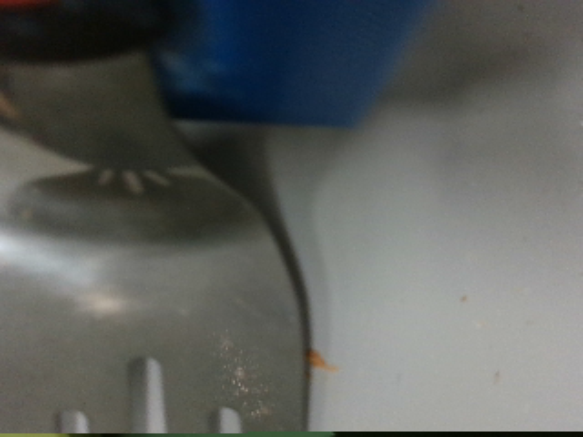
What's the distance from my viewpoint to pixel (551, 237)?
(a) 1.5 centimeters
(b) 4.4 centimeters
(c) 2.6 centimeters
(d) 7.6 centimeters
(d) 7.6 centimeters
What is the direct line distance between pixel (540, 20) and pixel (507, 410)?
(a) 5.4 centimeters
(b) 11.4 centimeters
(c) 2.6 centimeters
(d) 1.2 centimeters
(a) 5.4 centimeters
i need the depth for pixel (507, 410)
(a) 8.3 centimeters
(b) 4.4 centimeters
(a) 8.3 centimeters
